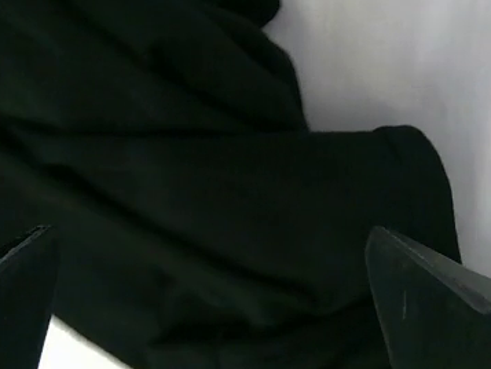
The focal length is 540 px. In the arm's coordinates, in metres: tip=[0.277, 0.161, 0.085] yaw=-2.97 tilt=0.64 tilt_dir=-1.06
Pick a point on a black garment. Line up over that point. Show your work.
Black garment: at (37, 62)
Where the gripper would land: (242, 195)
Error right in the picture ≈ -0.068 m
Error up in the picture ≈ 0.046 m
Picture right, in the arm's axes = (cos(yaw), sin(yaw)) = (cos(-2.97), sin(-2.97)) = (-0.985, -0.171)
Picture up, in the arm's axes = (-sin(yaw), cos(yaw)) = (0.171, -0.985)
Move = error right × picture right + error up × picture up = -0.068 × (-0.985, -0.171) + 0.046 × (0.171, -0.985) = (0.075, -0.034) m
Target = tip + move = (0.277, 0.161) + (0.075, -0.034) = (0.352, 0.127) m
Length of the move = √(0.075² + (-0.034)²) = 0.082 m
Lined up to begin with (within 0.02 m)? 0.082 ≥ 0.02, so no
